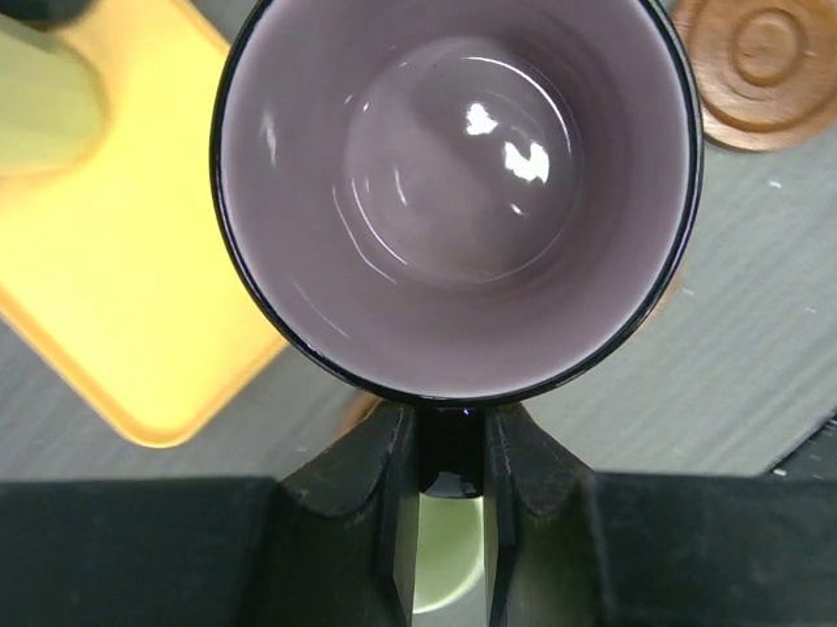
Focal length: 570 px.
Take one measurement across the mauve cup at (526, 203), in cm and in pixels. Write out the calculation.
True size ~ 8.8 cm
Edge pixels: (216, 203), (696, 203)
Size in pixels = 696 - 216 = 480 px
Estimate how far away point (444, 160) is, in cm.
12.8
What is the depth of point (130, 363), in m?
0.36
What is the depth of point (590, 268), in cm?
11.8
